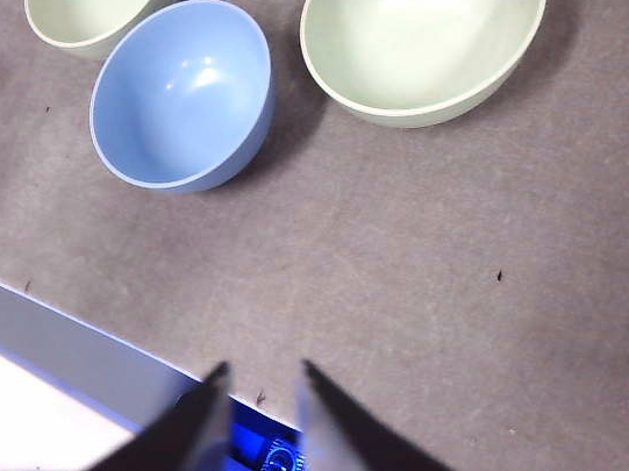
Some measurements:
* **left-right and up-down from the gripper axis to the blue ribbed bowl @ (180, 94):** 65 mm to the left, 54 mm up
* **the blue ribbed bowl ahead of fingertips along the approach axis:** 316 mm
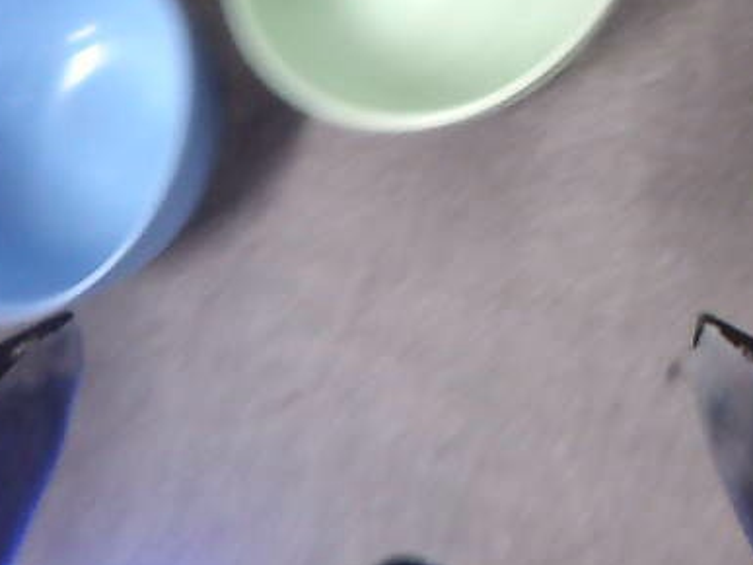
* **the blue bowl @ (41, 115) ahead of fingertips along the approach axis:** 237 mm
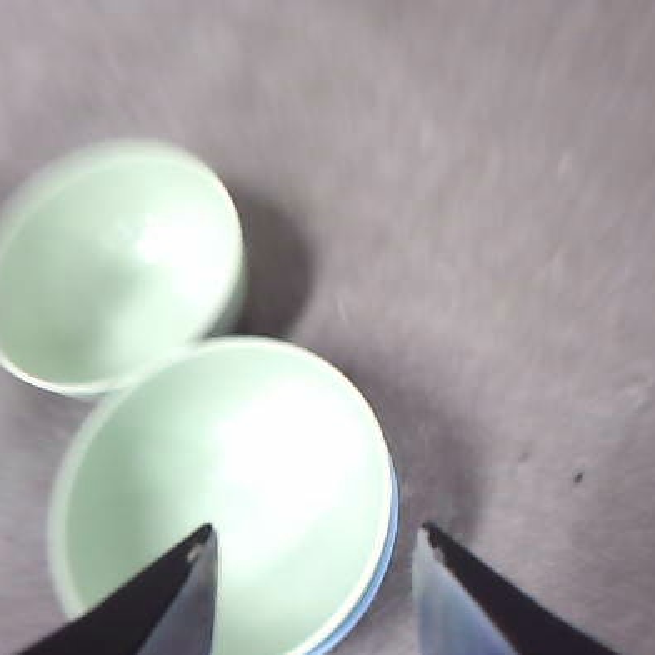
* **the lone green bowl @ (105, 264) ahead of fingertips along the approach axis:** 294 mm
